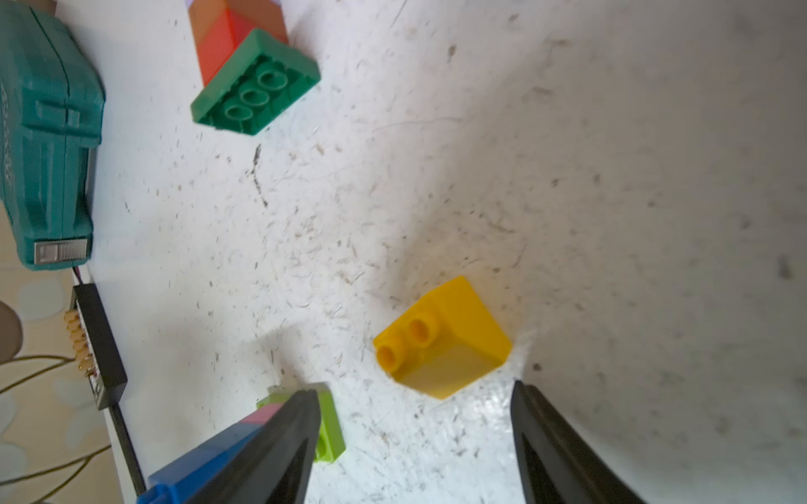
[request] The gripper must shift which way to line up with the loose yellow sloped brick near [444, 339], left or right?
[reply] right
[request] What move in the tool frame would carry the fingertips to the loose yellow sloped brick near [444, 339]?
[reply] right 1.0 cm / up 2.3 cm / forward 0.6 cm
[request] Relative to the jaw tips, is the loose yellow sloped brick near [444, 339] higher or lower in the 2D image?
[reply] higher
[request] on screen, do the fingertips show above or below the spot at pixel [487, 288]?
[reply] below
